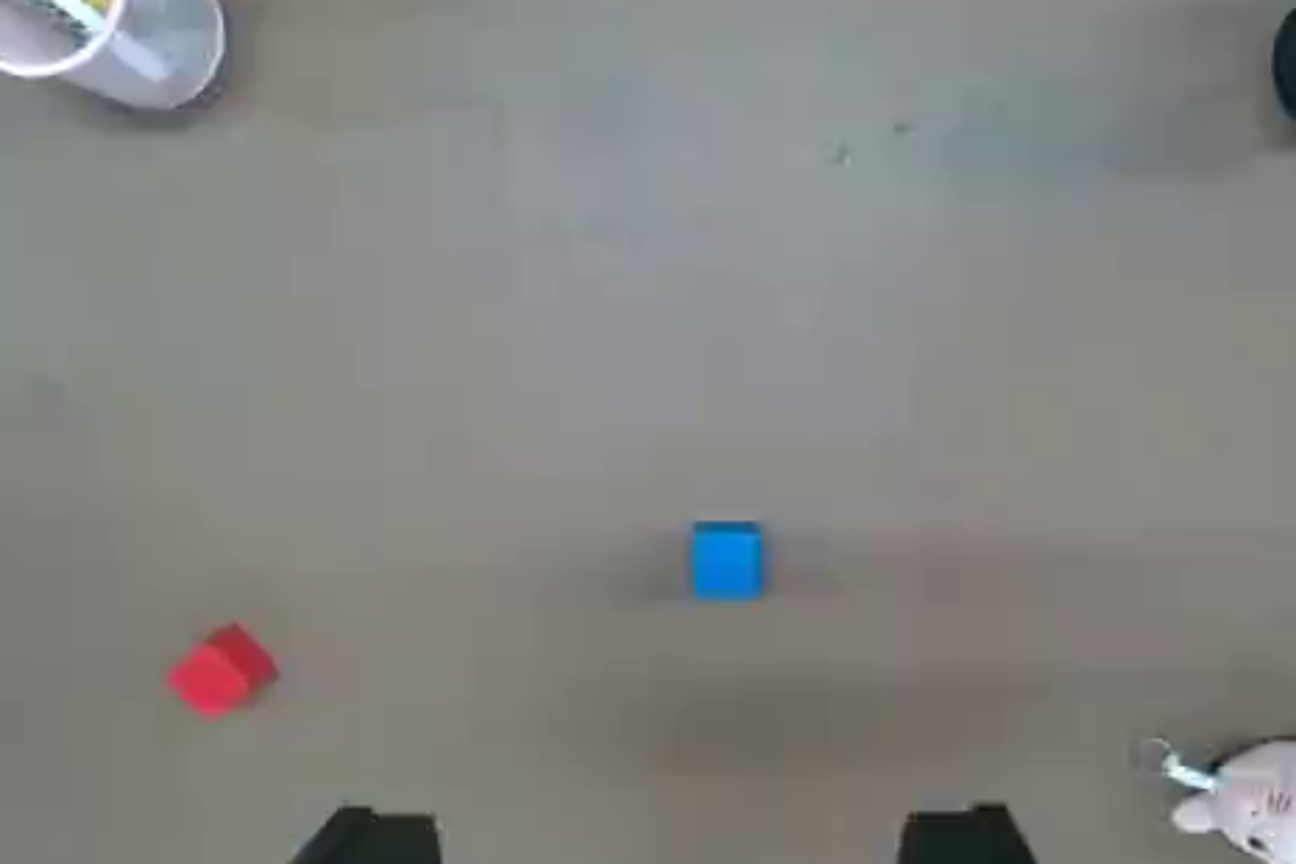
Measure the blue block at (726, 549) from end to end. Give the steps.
Actual size ≈ 4.2 cm
Edge pixels: (726, 522), (726, 597)
Apparent size = 597 - 522 = 75 px
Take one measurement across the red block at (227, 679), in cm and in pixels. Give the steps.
Actual size ≈ 3.8 cm
Edge pixels: (202, 648), (246, 702)
Apparent size = √((246 - 202)² + (702 - 648)²) = 70 px
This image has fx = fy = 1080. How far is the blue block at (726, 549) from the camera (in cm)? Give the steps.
Distance from the camera = focal length × actual size / apparent size = 1080 × 4.2 / 75 = 60.5 cm
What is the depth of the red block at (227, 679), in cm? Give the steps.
Distance from the camera = focal length × actual size / apparent size = 1080 × 3.8 / 70 = 58.6 cm
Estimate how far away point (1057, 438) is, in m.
0.598
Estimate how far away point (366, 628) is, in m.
0.624
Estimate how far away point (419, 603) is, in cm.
62.1
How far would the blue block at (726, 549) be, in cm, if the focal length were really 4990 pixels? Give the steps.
Distance from the camera = focal length × actual size / apparent size = 4990 × 4.2 / 75 = 279.4 cm
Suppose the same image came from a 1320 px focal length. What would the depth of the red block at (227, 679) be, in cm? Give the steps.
Distance from the camera = focal length × actual size / apparent size = 1320 × 3.8 / 70 = 71.7 cm
